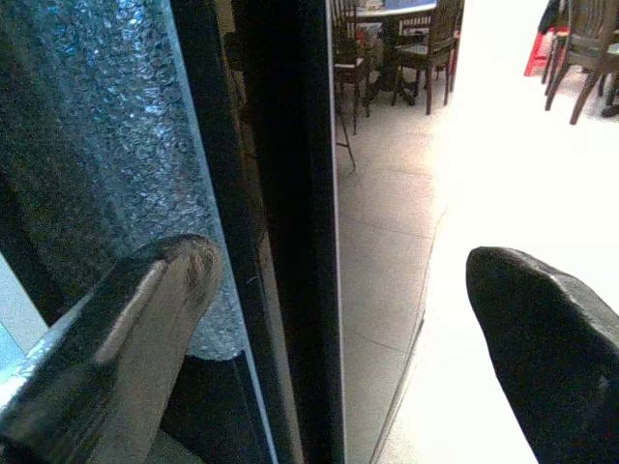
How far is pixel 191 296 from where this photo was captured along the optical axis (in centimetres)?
8.4

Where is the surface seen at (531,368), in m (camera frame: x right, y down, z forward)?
(0.043, 0.027, 0.076)

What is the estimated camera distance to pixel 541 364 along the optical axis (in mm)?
73

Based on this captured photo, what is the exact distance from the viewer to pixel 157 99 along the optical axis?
0.702 ft

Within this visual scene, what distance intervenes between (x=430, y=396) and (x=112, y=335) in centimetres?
97.4

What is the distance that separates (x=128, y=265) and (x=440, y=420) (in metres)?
0.95

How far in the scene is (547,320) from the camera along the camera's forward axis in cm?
7.2

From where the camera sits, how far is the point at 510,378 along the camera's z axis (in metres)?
0.08

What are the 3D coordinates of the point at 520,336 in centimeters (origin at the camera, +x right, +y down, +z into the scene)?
(4.3, 2.2, 8.0)

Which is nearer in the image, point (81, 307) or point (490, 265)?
point (81, 307)

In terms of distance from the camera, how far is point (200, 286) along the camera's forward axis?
0.296ft

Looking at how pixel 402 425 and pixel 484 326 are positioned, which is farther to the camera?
pixel 402 425

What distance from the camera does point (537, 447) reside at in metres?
0.07

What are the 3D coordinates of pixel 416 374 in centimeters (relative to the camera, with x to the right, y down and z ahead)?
(25.9, 35.5, 94.4)

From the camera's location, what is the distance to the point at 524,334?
0.257 feet

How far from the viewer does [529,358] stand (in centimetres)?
7.6

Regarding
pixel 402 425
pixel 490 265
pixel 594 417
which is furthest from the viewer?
pixel 402 425

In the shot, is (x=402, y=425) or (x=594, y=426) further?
(x=402, y=425)

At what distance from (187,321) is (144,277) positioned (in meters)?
0.02

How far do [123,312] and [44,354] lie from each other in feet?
0.04

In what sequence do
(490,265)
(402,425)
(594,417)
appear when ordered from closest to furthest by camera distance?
(594,417) < (490,265) < (402,425)

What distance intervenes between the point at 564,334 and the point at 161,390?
0.07m
